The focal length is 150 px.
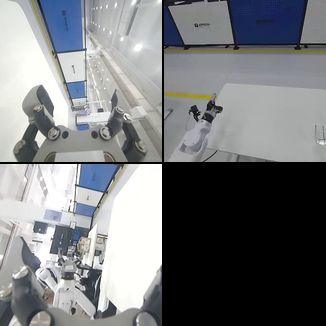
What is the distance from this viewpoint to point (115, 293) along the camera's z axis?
582 millimetres

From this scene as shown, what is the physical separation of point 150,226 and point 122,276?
23.3 cm

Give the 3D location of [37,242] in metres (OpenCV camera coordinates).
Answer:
(-1.888, -0.166, 6.695)

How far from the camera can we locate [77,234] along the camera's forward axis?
229.93 inches

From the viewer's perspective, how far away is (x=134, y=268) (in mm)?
444

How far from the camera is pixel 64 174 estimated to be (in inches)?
255.35

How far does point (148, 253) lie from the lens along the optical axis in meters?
0.373

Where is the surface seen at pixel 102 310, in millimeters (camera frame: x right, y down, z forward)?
(343, 935, 2089)

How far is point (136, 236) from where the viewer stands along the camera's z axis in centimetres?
46.4

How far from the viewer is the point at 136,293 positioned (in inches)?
16.12

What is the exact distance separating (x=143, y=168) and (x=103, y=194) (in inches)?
163.14

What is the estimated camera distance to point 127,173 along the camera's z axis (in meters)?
2.481

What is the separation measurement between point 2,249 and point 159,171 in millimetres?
7515

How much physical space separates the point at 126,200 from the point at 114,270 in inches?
13.03

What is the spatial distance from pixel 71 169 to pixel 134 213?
6.848 m

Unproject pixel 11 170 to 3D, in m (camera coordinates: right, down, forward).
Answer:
(-2.932, -3.259, 6.013)

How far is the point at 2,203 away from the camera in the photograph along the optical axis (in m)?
5.975

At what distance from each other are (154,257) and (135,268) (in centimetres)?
11.0
